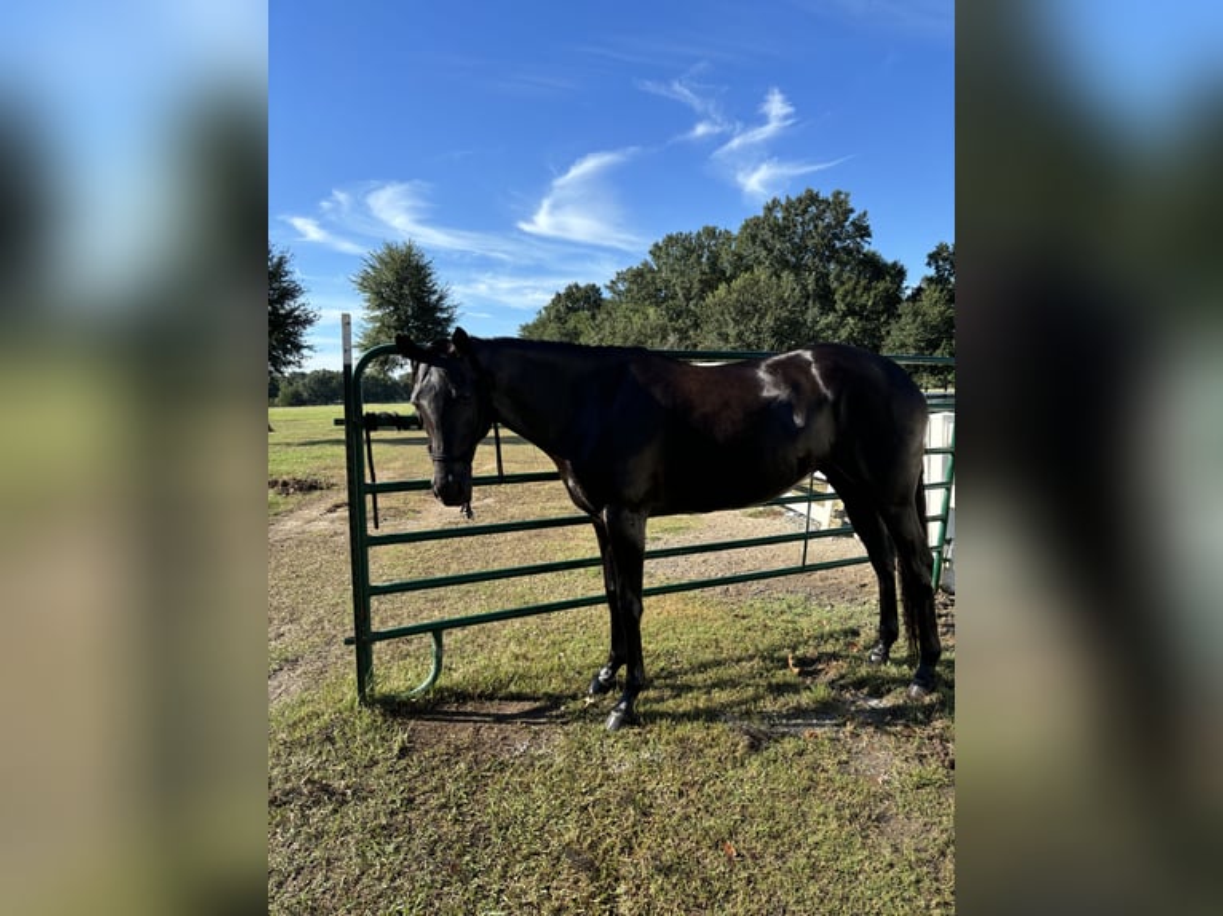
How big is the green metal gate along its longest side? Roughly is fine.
9 feet.
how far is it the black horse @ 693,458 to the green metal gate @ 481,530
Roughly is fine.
3 feet.
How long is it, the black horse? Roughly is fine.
8 feet.
